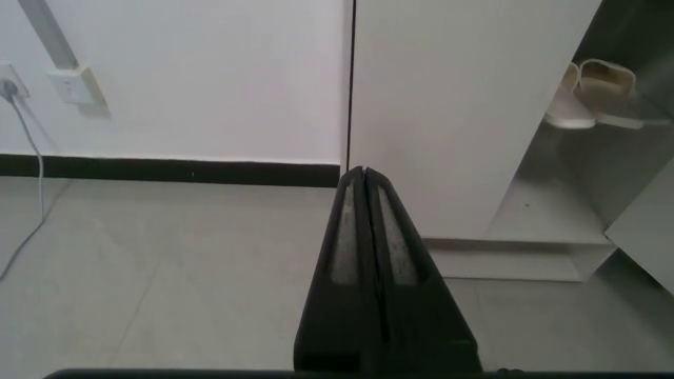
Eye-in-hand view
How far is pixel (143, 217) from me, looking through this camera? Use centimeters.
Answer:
89.0 cm.
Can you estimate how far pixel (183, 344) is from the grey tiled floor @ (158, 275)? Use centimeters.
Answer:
18.3 cm.
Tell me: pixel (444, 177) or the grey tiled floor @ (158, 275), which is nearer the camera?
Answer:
Pixel (444, 177).
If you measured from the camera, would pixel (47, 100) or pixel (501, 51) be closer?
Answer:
Pixel (501, 51).
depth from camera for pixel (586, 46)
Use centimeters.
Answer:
68.9 cm.
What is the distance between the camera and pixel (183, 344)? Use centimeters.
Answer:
67.4 cm.
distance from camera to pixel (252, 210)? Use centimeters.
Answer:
90.5 cm.
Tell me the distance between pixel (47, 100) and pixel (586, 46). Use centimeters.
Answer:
120.6 cm.
